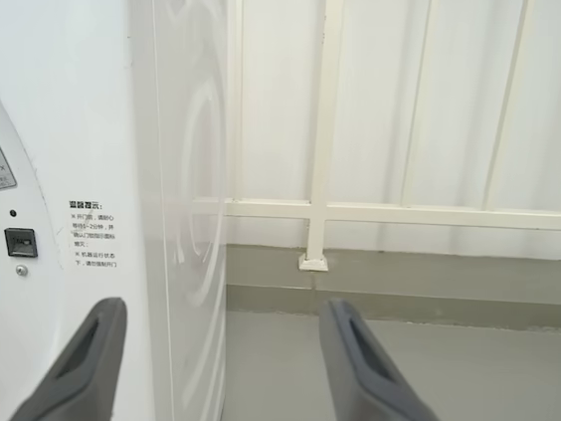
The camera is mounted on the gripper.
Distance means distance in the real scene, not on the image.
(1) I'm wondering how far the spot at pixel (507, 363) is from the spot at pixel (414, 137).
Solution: About 1.9 ft
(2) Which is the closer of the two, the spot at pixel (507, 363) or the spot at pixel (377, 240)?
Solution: The spot at pixel (507, 363)
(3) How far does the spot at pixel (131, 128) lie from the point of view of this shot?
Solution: About 1.0 ft
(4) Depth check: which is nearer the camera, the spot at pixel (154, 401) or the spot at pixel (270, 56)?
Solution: The spot at pixel (154, 401)
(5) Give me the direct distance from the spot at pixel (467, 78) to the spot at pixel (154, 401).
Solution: About 3.9 ft
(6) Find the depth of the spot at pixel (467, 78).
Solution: About 4.3 ft
